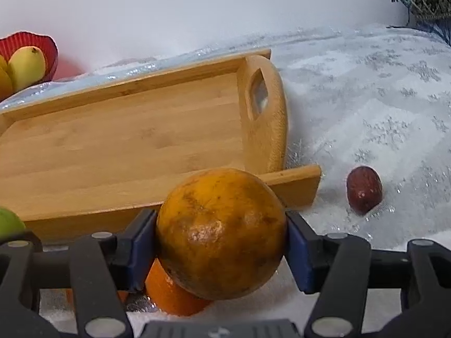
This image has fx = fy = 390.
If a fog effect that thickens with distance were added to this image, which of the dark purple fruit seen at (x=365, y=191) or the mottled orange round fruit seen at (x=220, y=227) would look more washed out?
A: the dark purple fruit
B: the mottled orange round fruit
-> A
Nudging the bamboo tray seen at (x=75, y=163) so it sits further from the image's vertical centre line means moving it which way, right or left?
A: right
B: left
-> B
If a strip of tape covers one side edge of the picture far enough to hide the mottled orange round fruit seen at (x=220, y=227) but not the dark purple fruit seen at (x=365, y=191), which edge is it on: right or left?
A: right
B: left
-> B
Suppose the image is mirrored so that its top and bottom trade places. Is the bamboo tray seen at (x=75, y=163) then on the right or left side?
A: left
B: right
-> A
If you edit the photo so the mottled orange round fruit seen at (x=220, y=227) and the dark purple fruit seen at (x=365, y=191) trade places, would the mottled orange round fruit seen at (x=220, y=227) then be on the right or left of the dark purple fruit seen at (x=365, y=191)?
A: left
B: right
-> B
